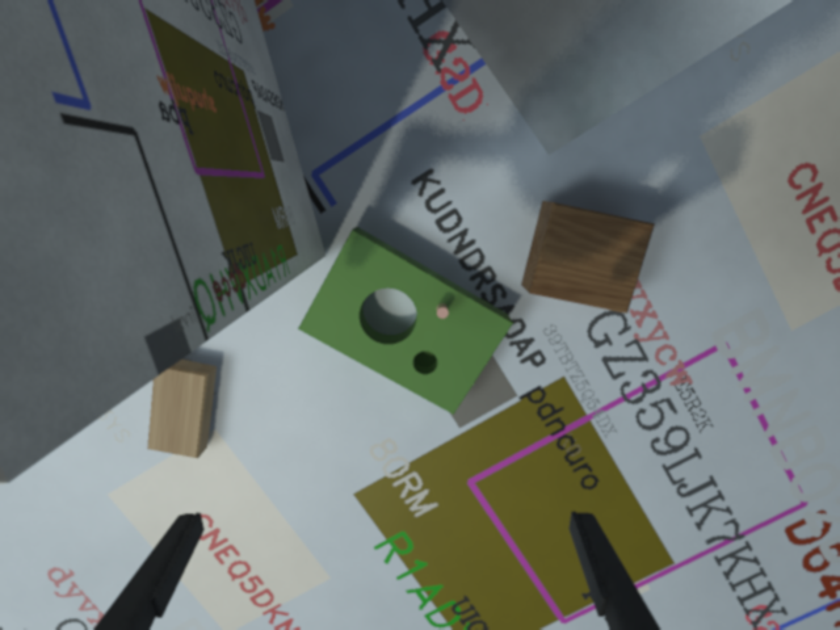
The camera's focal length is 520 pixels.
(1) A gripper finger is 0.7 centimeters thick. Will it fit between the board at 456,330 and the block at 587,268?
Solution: yes
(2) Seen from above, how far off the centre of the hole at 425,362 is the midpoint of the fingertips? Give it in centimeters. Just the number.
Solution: 1.8
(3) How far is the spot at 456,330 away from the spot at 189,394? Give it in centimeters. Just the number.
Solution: 12.9
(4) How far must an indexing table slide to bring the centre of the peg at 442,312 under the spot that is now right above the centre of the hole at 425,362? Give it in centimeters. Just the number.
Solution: 2.7
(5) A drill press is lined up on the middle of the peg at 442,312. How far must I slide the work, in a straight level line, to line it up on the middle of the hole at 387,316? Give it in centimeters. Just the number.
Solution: 2.4
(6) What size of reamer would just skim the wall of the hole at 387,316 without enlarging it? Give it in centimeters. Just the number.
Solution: 2.6
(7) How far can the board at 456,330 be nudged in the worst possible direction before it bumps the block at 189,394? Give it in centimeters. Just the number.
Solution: 5.0
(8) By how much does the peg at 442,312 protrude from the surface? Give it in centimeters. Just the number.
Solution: 0.8
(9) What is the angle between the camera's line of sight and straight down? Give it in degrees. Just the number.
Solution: 14
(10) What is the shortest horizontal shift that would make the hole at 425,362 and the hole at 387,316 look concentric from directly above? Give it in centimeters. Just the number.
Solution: 2.7
